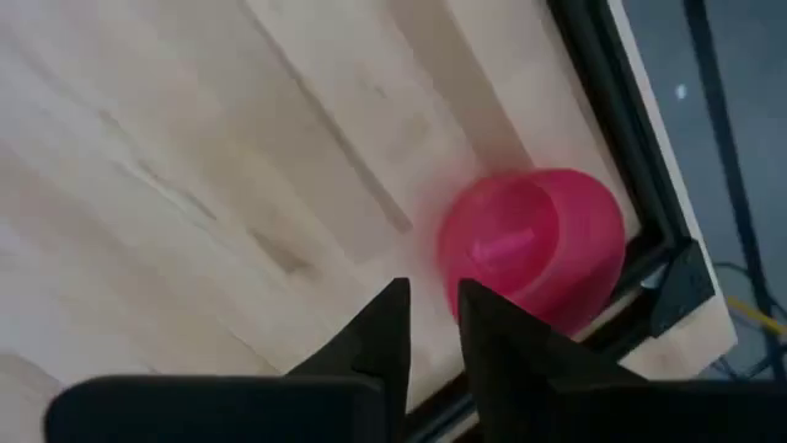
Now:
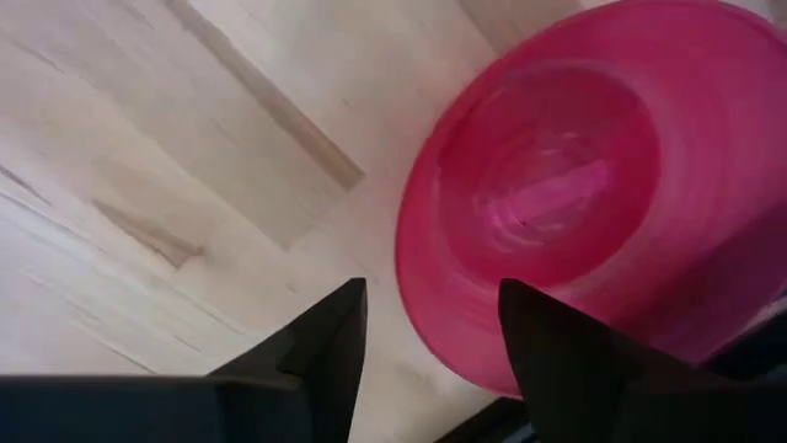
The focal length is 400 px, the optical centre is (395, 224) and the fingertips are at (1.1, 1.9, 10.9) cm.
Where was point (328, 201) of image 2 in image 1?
[390, 239]
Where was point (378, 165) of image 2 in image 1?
[420, 223]
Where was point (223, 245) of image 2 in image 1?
[321, 262]
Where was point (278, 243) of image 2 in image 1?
[353, 261]
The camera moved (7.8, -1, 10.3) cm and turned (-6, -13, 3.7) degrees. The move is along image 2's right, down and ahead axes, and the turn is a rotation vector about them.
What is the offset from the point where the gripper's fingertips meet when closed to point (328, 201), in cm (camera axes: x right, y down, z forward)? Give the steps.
Same point in image 1: (390, 239)
Lens distortion: small
Without the rotation = (390, 239) rotated by (6, 13, -3.7) degrees = (482, 194)
Parallax in x = 482 - 328 = 154 px
Pixels from centre = 482 - 395 = 87 px
Depth = (focal length · move right - pixels from centre · move ahead) / parallax = (400 · 7.8 - 87 · 10.3) / 154 = (3120 - 896.1) / 154 = 2223.9 / 154 = 14.4 cm
Right of the camera = (x - centre x) · depth / focal length = (328 - 395) · 14.4 / 400 = -2.4 cm
Down from the camera = (y - centre y) · depth / focal length = (201 - 224) · 14.4 / 400 = -0.8 cm
From the fingertips = (right, down, depth) - fingertips = (-2.4, -0.8, 14.4) - (1.1, 1.9, 10.9) = (-3.5, -2.7, 3.5) cm
Between the fingers? no
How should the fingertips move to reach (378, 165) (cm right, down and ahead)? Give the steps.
Same point in image 1: (420, 223)
Lens distortion: small
Without the rotation = (420, 223) rotated by (6, 13, -3.7) degrees = (513, 175)
Parallax in x = 513 - 378 = 135 px
Pixels from centre = 513 - 395 = 118 px
Depth = (focal length · move right - pixels from centre · move ahead) / parallax = (400 · 7.8 - 118 · 10.3) / 135 = (3120 - 1215.4) / 135 = 1904.6 / 135 = 14.1 cm
Right of the camera = (x - centre x) · depth / focal length = (378 - 395) · 14.1 / 400 = -0.6 cm
Down from the camera = (y - centre y) · depth / focal length = (165 - 224) · 14.1 / 400 = -2.1 cm
From the fingertips = (right, down, depth) - fingertips = (-0.6, -2.1, 14.1) - (1.1, 1.9, 10.9) = (-1.7, -4.0, 3.2) cm
Between the fingers? no
